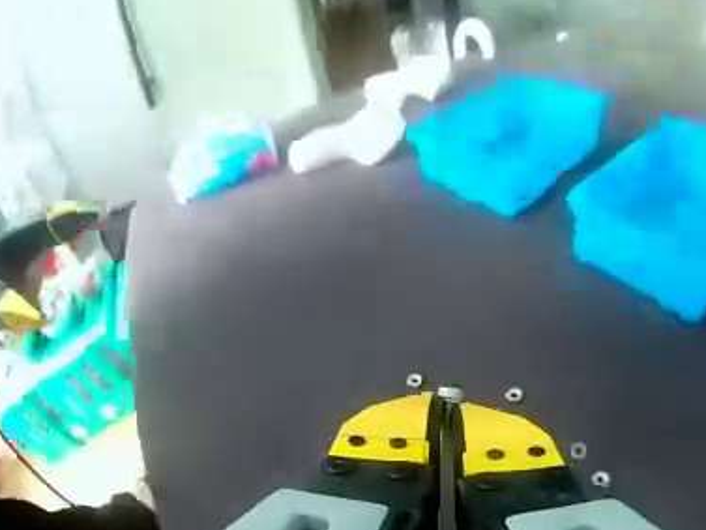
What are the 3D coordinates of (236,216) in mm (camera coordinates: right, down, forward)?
(-128, -49, 420)

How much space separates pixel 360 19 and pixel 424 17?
0.805m

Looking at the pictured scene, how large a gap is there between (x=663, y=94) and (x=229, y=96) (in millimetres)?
1524

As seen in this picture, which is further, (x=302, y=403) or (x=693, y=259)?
(x=302, y=403)

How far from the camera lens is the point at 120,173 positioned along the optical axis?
4.914 feet

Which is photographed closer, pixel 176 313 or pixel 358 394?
pixel 358 394

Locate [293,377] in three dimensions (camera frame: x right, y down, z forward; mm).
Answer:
(-42, 73, 253)

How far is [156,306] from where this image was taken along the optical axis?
35.1cm

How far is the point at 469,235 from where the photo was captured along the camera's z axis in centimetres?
29.8

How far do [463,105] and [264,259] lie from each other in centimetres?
23.7

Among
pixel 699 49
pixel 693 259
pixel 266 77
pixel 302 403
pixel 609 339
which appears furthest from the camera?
pixel 266 77

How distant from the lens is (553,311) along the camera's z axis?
22.5 cm

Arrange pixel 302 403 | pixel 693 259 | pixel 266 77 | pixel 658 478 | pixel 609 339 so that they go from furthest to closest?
pixel 266 77 > pixel 302 403 > pixel 609 339 > pixel 693 259 > pixel 658 478

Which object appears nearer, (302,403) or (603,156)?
(302,403)

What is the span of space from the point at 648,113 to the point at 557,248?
280 millimetres

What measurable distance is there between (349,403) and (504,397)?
89mm

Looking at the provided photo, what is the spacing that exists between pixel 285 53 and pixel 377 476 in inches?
65.51

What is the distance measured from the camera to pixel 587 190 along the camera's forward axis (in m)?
0.220

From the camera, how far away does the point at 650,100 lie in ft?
1.229

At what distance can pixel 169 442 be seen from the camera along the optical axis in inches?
9.45

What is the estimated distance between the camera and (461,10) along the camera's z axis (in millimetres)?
645

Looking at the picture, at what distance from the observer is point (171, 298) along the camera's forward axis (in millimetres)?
352

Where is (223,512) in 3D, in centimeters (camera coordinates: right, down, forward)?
(-8.6, 14.6, 19.6)
